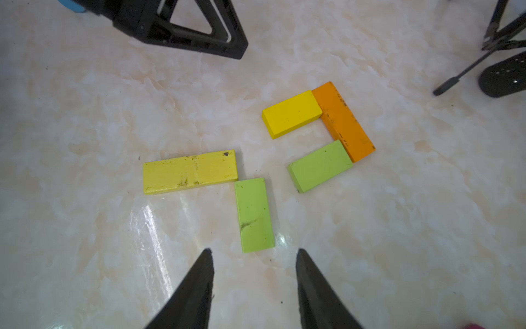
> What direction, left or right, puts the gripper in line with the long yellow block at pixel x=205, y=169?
Left.
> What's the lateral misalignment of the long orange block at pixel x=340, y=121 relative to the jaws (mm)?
88 mm to the right.
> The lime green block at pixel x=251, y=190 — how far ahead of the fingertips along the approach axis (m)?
0.083 m.
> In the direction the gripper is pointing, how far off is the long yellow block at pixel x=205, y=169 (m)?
0.092 m.
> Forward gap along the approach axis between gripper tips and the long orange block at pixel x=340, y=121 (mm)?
134 mm.
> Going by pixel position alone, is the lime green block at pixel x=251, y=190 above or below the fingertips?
Above.
